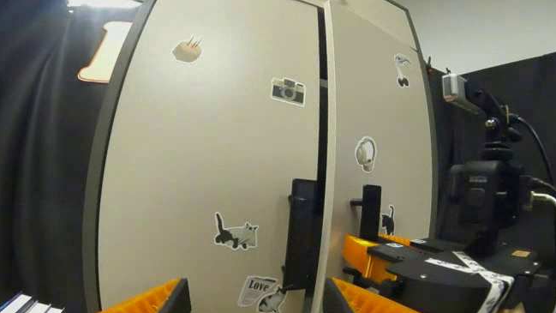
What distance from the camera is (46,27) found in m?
0.568

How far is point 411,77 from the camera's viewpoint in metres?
0.438

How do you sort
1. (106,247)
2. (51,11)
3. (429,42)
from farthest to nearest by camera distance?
1. (429,42)
2. (51,11)
3. (106,247)

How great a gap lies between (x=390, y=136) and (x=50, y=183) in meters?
0.883

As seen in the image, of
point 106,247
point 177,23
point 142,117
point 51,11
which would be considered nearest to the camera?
point 106,247

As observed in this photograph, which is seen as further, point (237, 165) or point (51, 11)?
point (51, 11)

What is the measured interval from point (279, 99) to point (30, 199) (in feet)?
2.675

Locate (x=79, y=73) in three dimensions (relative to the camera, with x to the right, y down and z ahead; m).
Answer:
(-0.654, -0.321, 0.698)

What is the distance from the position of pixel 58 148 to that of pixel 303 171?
30.07 inches

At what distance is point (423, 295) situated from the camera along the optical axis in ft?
0.434

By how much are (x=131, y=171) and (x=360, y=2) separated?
0.535 m

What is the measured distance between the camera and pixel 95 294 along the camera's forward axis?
0.691ft

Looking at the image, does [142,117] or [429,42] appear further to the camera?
[429,42]

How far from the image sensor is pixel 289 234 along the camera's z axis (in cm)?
28.6

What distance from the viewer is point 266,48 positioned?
0.348 metres

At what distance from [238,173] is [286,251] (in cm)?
11.2

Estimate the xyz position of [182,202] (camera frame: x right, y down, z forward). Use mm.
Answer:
(-101, 56, 273)

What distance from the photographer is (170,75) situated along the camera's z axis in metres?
0.290

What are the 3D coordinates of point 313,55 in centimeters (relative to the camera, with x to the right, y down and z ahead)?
(5.5, -16.9, 37.8)

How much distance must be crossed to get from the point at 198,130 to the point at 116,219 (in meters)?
0.142

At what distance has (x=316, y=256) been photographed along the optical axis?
0.298 metres

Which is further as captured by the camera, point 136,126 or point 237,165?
point 237,165

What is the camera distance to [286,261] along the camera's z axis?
0.279 m
